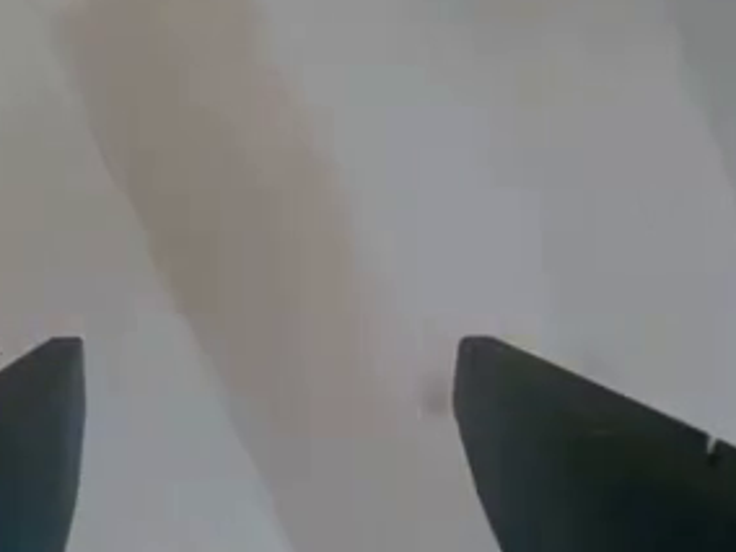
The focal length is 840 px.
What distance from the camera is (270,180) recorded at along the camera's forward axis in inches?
7.82

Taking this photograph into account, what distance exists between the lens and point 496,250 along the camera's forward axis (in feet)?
0.714

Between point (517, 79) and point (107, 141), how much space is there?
99mm

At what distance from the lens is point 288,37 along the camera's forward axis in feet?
0.634

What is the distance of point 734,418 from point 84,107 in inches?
7.37

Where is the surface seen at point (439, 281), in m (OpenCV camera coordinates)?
(0.016, 0.001, 0.215)

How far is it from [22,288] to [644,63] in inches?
6.31

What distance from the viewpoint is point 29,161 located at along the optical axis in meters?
0.182

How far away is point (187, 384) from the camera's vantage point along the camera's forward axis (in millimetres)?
203

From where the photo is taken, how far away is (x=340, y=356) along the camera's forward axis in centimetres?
21.2

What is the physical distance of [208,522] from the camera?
8.30 inches

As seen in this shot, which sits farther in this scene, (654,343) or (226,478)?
(654,343)

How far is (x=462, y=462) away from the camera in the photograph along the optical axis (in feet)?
0.742

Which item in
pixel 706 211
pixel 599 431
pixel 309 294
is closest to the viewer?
pixel 599 431

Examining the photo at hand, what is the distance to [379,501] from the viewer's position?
222 mm

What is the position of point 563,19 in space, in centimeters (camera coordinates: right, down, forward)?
(4.6, -6.2, 21.1)

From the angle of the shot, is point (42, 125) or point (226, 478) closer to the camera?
point (42, 125)

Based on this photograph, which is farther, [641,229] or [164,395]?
[641,229]

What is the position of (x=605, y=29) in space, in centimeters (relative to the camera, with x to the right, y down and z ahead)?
(5.6, -6.0, 21.4)

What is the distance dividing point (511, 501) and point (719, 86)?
0.534 ft

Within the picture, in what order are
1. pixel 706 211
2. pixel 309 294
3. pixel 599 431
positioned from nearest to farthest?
1. pixel 599 431
2. pixel 309 294
3. pixel 706 211

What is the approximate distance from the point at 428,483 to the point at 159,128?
113mm
